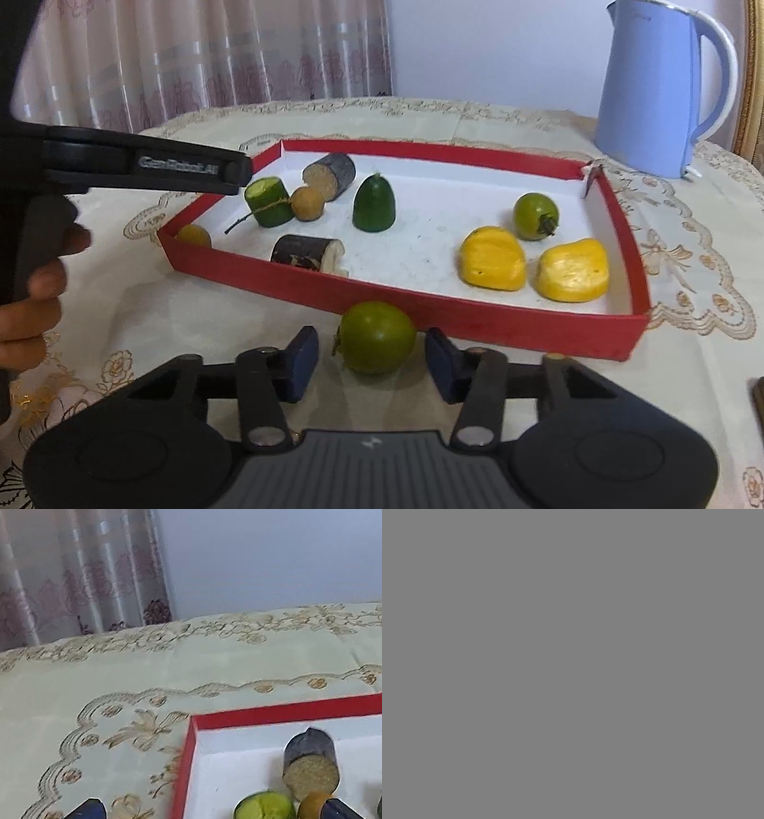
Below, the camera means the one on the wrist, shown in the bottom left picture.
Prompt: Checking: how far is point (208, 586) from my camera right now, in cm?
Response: roughly 131 centimetres

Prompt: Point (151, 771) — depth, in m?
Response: roughly 0.30 metres

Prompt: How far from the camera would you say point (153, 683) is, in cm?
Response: roughly 44 centimetres

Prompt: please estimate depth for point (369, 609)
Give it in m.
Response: roughly 0.58 metres

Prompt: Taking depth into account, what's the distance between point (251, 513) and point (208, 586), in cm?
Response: roughly 28 centimetres

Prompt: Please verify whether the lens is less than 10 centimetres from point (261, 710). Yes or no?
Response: no

